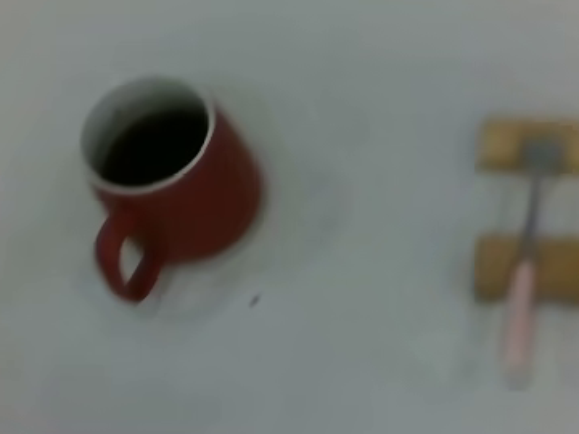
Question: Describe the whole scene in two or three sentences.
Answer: A red mug holding a dark liquid sits on a pale surface at the left. At the right, a utensil with a pink handle and a grey end lies across two tan wood-coloured blocks. The picture is blurry, and the blocks are cut off by the right edge.

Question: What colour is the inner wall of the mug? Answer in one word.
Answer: White

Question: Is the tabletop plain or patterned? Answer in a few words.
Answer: Plain, with a small dark mark

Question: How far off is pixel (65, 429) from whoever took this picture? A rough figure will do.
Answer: 54 cm.

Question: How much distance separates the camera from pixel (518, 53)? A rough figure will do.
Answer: 60 cm.

